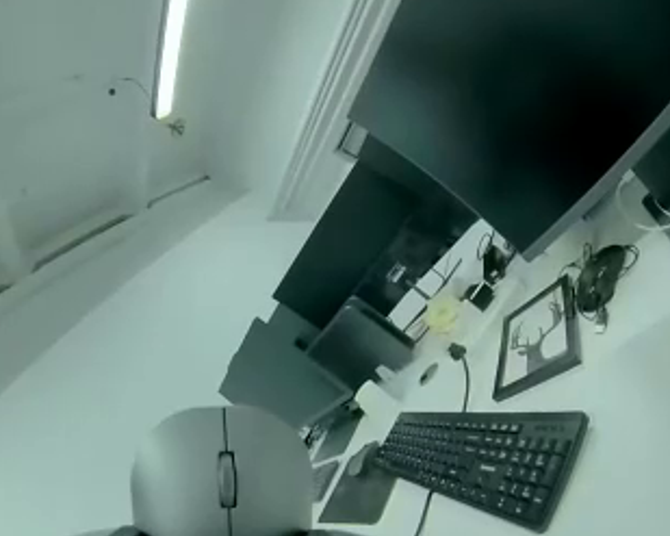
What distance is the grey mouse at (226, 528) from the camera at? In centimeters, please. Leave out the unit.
7.4
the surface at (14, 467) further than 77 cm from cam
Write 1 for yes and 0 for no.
1
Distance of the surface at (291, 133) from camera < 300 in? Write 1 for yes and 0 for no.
1
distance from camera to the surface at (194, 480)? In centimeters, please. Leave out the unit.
7.8
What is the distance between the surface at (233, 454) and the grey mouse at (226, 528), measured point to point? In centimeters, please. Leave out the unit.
2.4
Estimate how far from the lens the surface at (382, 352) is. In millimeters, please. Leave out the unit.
965
